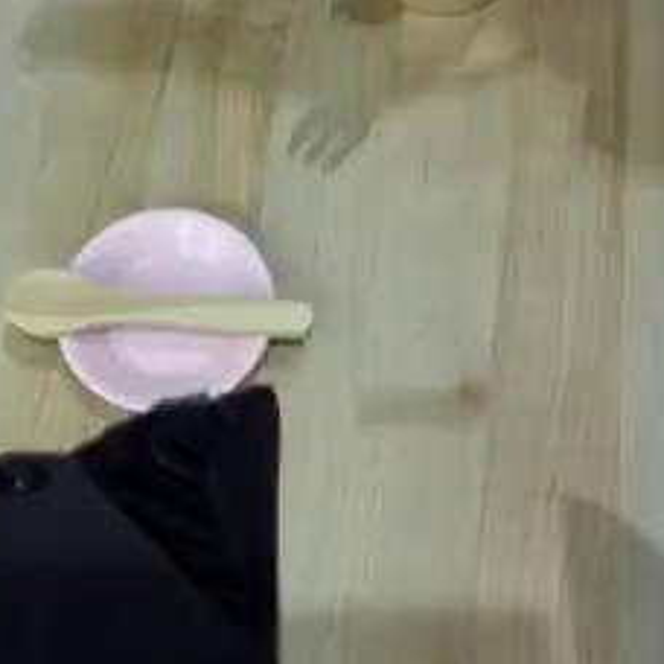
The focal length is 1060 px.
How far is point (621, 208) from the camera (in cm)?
40.0
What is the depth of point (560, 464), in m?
0.367
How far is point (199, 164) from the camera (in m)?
0.416
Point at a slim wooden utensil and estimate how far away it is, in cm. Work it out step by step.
Position in the image: (62, 304)
Opposite edges: (7, 303), (310, 307)
Size in pixels = sqrt((310 - 7)^2 + (307 - 303)^2) = 303 px
Physical size: about 10.8 cm
Distance from the camera = focal length * physical size / size in pixels = 1060 * 10.8 / 303 = 37.8 cm
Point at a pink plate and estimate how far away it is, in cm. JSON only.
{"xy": [170, 249], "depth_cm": 39.5}
